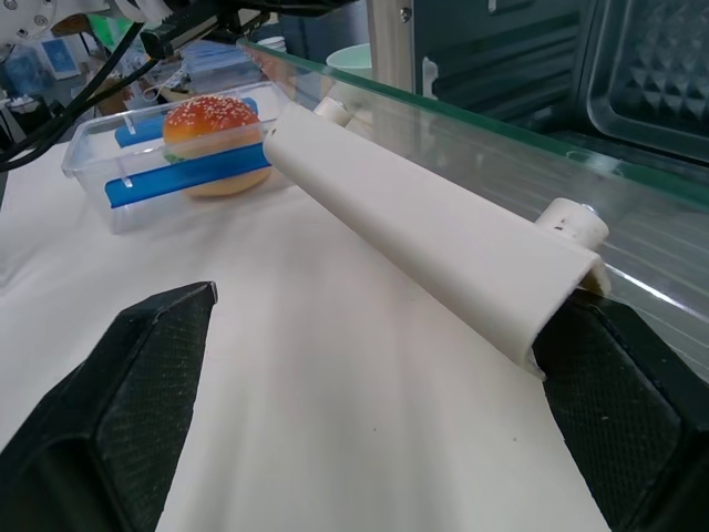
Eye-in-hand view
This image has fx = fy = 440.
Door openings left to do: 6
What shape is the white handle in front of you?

It is a long, straight bar with a curved face.

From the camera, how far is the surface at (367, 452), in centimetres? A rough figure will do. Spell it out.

nineteen centimetres

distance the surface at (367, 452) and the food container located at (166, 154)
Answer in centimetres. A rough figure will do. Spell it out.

twenty-seven centimetres

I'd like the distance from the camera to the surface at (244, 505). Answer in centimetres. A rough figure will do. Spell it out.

seventeen centimetres

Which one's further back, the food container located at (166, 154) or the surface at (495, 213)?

the food container located at (166, 154)

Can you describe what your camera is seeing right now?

Two black gripper fingers are over a white surface, near a white curved handle on a glass panel, with a sesame-bun burger in a clear container with blue strips behind it.

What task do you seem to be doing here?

I seem to be reaching for or moving the white handle on the glass door.

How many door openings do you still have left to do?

6 door openings

